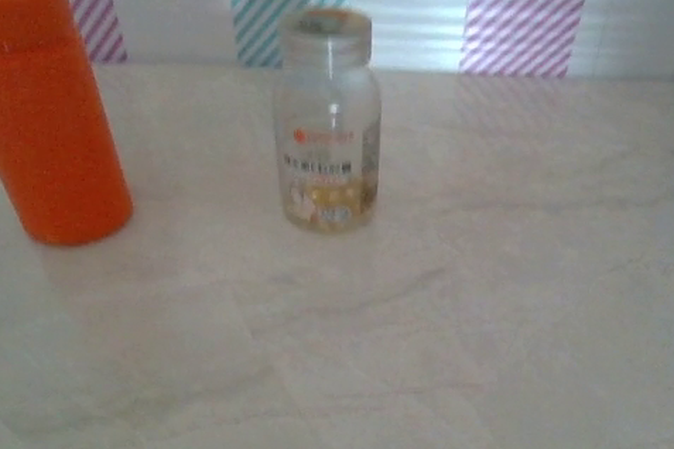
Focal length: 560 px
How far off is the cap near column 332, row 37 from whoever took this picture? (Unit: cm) 22.4 cm.
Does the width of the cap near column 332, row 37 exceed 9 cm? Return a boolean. False
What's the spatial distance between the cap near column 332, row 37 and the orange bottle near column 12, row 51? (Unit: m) 0.121 m.
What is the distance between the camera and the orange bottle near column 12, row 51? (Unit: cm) 20.7 cm.
